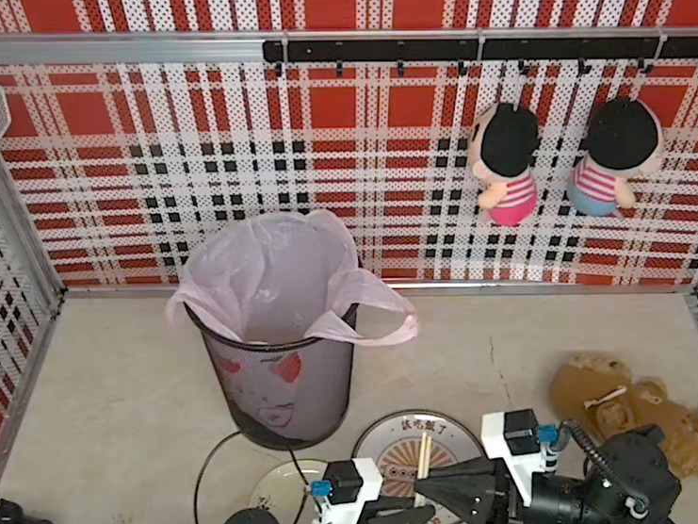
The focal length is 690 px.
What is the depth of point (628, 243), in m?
1.227
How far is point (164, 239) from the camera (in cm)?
120.8
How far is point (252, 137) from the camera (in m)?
1.054
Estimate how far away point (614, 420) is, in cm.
92.6
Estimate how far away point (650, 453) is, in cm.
59.6
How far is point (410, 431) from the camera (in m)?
1.037
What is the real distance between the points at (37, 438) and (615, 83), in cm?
101.3
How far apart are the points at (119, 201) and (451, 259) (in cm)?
58.9
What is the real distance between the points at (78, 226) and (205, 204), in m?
0.224
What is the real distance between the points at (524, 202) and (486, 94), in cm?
16.4
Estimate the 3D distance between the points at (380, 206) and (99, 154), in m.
0.453
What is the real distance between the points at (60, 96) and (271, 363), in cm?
51.2
